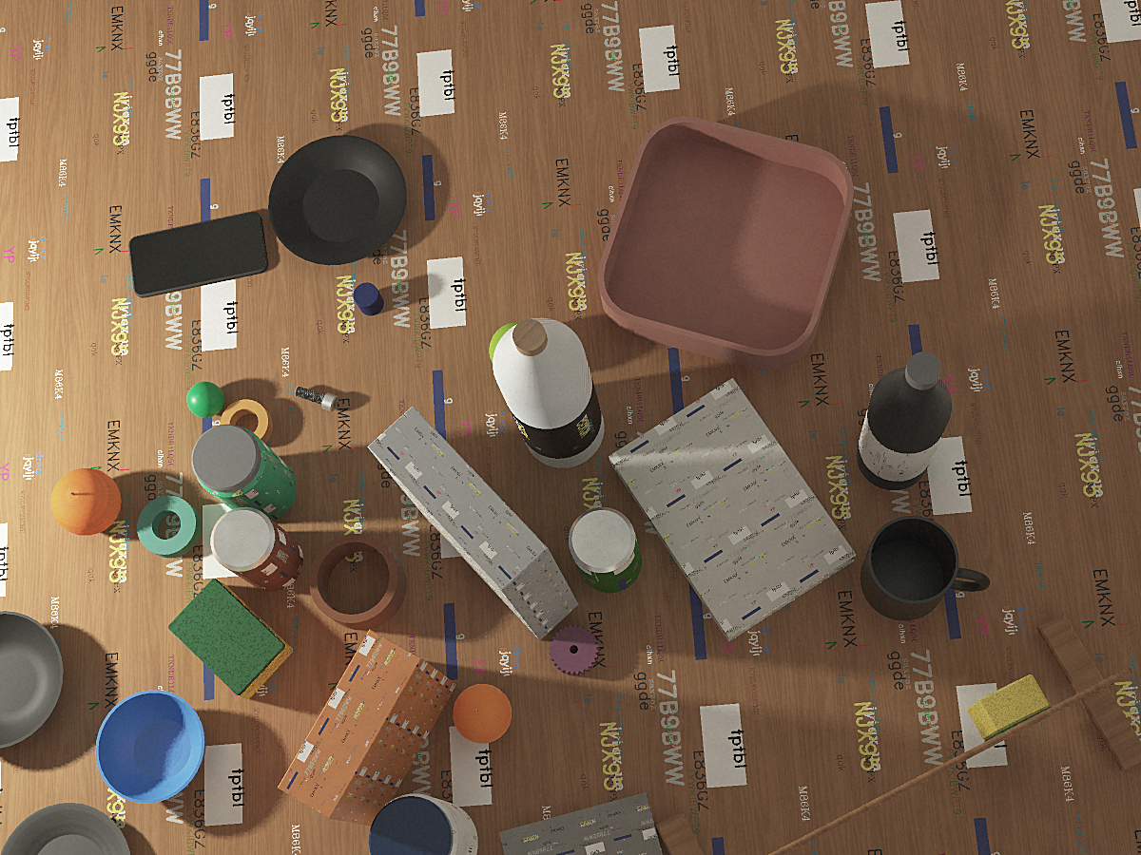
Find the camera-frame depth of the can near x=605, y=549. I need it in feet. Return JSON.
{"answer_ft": 5.3}
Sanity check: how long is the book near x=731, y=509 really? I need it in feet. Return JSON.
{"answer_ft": 0.8}
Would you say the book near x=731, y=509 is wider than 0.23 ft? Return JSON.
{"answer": true}
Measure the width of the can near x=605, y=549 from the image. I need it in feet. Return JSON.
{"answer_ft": 0.2}
